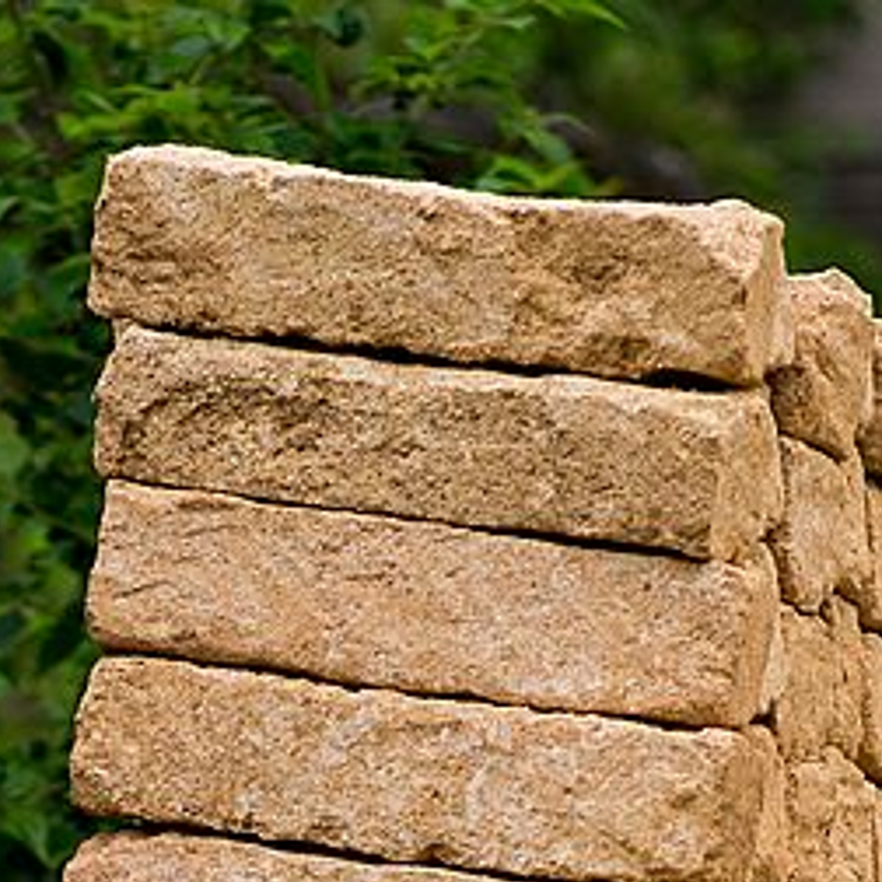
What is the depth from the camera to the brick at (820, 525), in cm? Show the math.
Edges: (822, 452), (808, 613)
Actual size across the line of sight ≈ 21.3 cm
Size in pixels = √((822 − 808)² + (613 − 452)²) = 162 px
Focal length ≈ 8340 px
Depth = focal length × actual size ÷ size in pixels = 8340 × 21.3 ÷ 162 = 1096.6 cm
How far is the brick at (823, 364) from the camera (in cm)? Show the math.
Edges: (832, 270), (824, 453)
Actual size across the line of sight ≈ 24.2 cm
Size in pixels = √((832 − 824)² + (453 − 270)²) = 183 px
Depth = focal length × actual size ÷ size in pixels = 8340 × 24.2 ÷ 183 = 1102.9 cm
